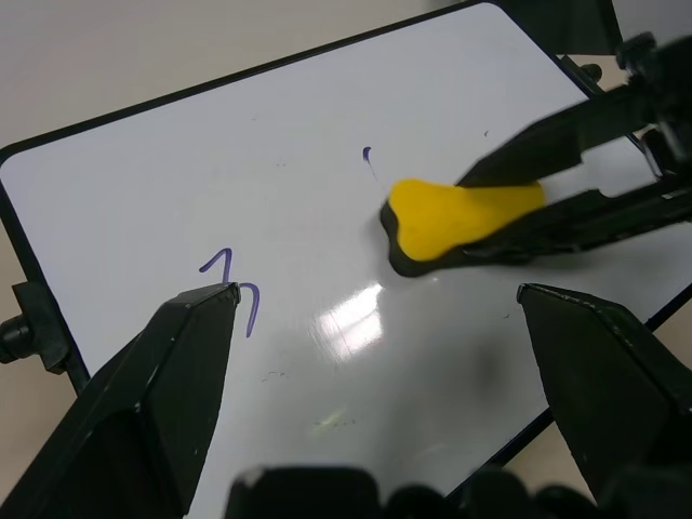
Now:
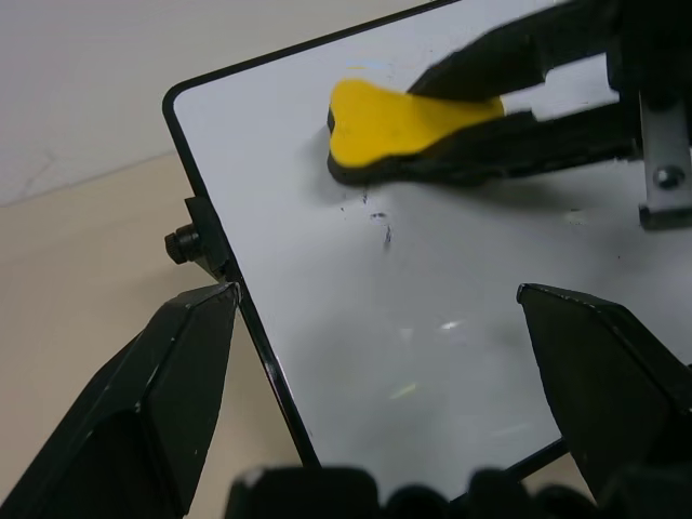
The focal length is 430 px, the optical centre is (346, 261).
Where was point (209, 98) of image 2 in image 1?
[48, 161]
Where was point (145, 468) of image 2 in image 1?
on the gripper
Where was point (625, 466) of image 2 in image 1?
on the gripper
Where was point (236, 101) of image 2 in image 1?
[81, 163]
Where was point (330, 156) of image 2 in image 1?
moved
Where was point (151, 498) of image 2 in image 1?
on the gripper
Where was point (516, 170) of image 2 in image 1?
moved
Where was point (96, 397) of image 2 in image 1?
on the gripper
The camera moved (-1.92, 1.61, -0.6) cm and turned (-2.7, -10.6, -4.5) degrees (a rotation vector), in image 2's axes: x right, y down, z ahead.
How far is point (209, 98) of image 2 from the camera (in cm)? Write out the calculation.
Match in image 1: (48, 161)
Lens distortion: small
Corrected for the turn = (48, 161) rotated by (2.7, 10.6, 4.5) degrees = (159, 132)
Shift in x = 159 − 209 = -50 px
Pixels from centre = 159 − 346 = -187 px
Depth = (focal length × move right − pixels from centre × move ahead) / shift = (430 × (-1.92) − (-187) × (-0.6)) / (-50) = (-825.6 − 112.2) / (-50) = -937.8 / (-50) = 18.8 cm
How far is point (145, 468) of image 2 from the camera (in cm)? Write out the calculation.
Match in image 1: it moves with the camera, so can't triangulate
Depth by eye ≈ 6.5 cm
